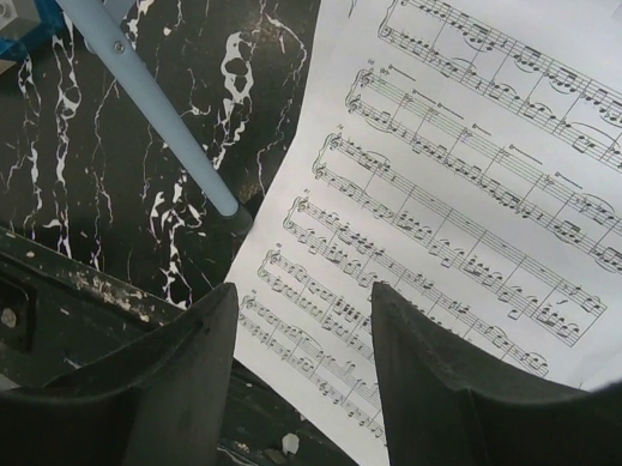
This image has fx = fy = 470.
Relative to the camera, the surface at 402,11 sits at a depth of 0.25 meters.
Of the two, the surface at 478,66 and the surface at 253,334, the farther is the surface at 253,334.
The camera's distance to the surface at 319,74 comes out to 0.28 meters.
The segment joining the surface at 319,74 and the surface at 302,4 has a length of 0.04 meters.
Measured point to point, the surface at 50,186 and the surface at 402,11 are 0.32 meters apart.
From where the picture was taken, the surface at 285,174 is about 0.30 meters away.
